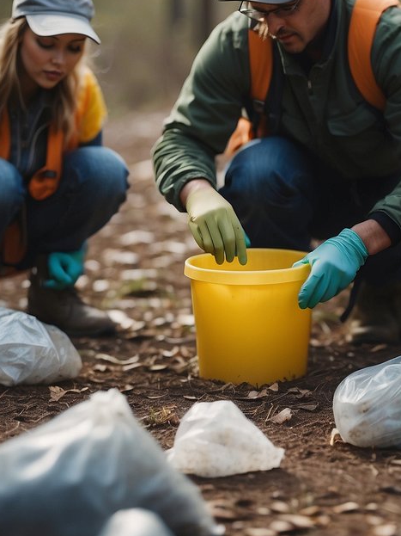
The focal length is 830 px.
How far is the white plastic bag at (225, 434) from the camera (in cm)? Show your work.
Edges: (167, 458), (284, 449)
Physical size: about 26.7 cm
Size in the image = sqrt((284 - 167)^2 + (458 - 449)^2) = 117 px
Distance from the camera = focal length * physical size / size in the image = 830 * 26.7 / 117 = 189.4 cm
